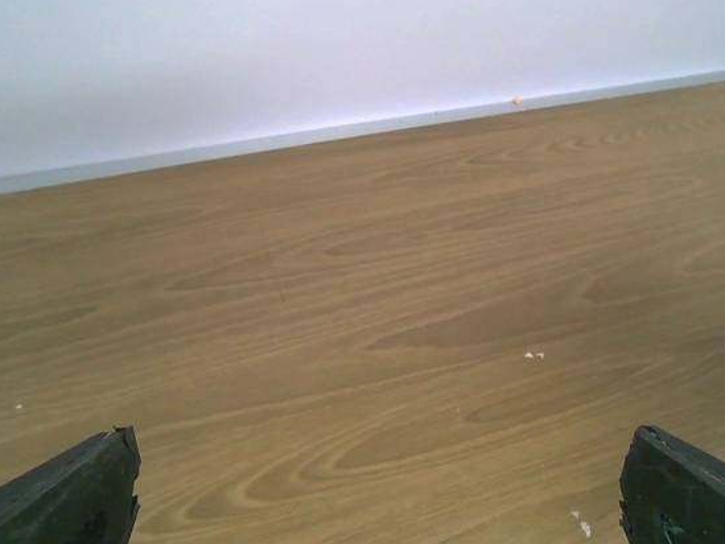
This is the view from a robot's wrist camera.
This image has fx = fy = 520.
- What is the distance between the camera and the point at (454, 373) in metres?
- 0.384 m
- Straight-line distance, the point at (120, 417) to the point at (598, 247) in metres?
- 0.412 m
- depth of the point at (120, 417)
In metres, please.
- 0.342 m
- If I'm looking through this camera, how far away is the point at (329, 524) in metres?
- 0.320 m
- Is the point at (598, 247) or the point at (646, 417) the nearer one?
- the point at (646, 417)
- Say the depth of the point at (271, 535). In metres, please.
- 0.313 m
